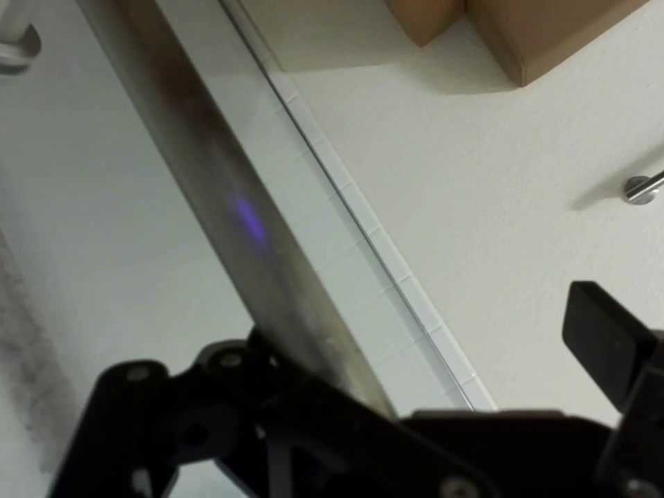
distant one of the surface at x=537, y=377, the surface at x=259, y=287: The surface at x=537, y=377
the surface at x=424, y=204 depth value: 100.2 cm
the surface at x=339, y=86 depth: 103.7 cm
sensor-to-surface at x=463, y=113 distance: 96.9 cm
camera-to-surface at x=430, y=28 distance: 91.6 cm
